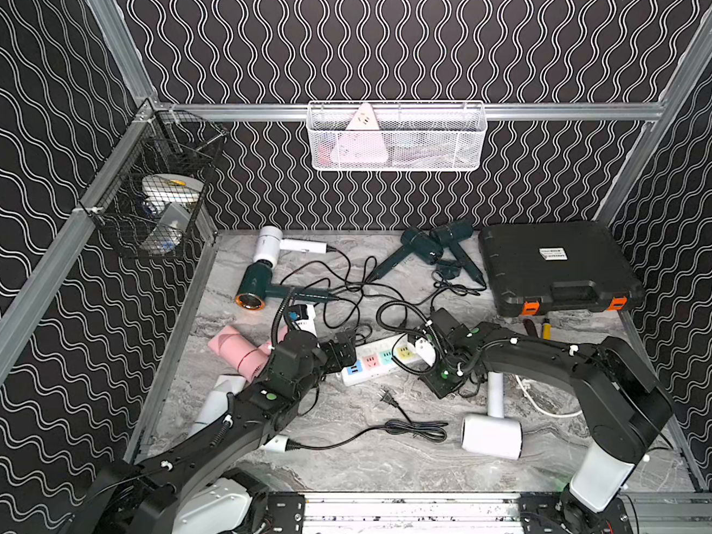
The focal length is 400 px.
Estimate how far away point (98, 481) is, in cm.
42.8
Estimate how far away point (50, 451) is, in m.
0.666
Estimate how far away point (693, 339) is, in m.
0.866
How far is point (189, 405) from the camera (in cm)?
89.8
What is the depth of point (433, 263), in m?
1.132
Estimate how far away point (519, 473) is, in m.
0.820
